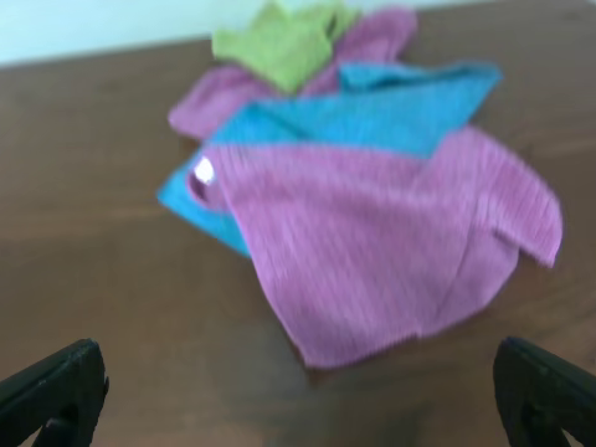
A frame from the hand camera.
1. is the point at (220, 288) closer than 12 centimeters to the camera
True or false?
False
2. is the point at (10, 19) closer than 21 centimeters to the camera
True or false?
False
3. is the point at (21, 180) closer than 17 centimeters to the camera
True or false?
False
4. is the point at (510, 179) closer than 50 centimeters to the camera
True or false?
True
